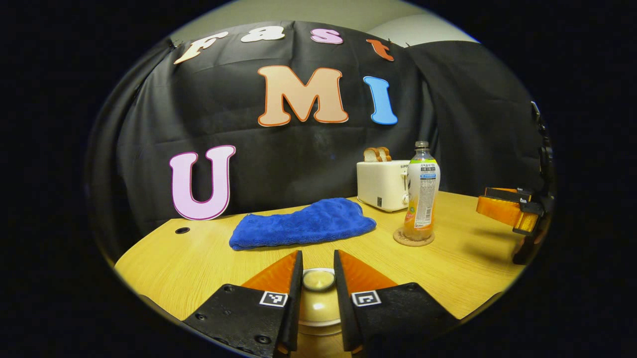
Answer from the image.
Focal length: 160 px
Which is nearest the camera out of point column 424, row 174 and point column 207, row 124?
Answer: point column 424, row 174
What's the range from the camera to point column 398, row 231 (cm)?
Answer: 30.1 centimeters
What distance is point column 337, row 162 from the camera at (cm)?
Answer: 65.2 centimeters
Say which is nearer to the lens: point column 386, row 250 or point column 233, row 277.
Answer: point column 233, row 277
Depth estimate for point column 282, row 149, please. Measure in cm.
Answer: 58.0 centimeters
